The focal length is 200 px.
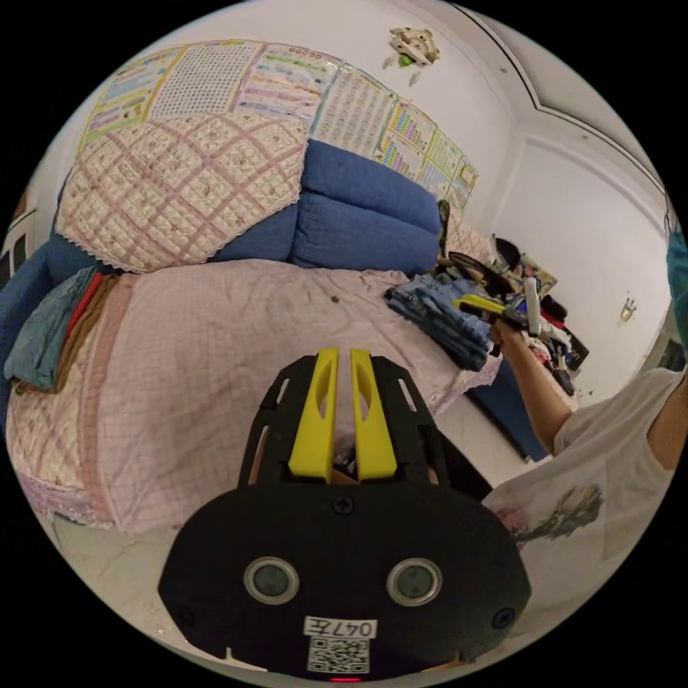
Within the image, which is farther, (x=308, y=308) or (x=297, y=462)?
(x=308, y=308)

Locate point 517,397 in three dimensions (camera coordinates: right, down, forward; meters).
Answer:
(1.278, 0.360, 1.191)

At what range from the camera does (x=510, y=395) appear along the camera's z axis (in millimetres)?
1237

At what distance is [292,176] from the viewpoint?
1.786 feet

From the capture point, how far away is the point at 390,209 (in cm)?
85.3

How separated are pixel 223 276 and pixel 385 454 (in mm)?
637

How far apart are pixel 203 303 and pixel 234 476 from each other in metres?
0.401

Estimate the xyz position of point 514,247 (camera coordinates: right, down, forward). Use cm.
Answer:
(185.1, -113.9, 162.8)

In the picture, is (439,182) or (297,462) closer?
(297,462)

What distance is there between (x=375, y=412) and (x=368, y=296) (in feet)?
2.269

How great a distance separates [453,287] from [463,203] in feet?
5.014

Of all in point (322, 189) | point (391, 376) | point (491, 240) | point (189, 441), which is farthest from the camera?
point (491, 240)

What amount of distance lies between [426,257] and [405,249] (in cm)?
21.2

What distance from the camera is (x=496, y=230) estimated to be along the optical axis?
1788 millimetres

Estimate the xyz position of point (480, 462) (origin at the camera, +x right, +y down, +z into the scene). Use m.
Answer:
(0.974, 0.830, 1.165)

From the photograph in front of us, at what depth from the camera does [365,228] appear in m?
0.800

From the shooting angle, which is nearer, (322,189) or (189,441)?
(189,441)

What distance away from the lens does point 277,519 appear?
4.2 centimetres

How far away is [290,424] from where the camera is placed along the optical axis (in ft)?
0.247

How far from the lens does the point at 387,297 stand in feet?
2.566

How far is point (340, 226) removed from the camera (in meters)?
0.734

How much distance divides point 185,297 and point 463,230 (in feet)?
5.618

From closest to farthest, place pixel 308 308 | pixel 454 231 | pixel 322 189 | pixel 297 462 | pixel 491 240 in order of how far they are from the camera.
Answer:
pixel 297 462 → pixel 308 308 → pixel 322 189 → pixel 454 231 → pixel 491 240
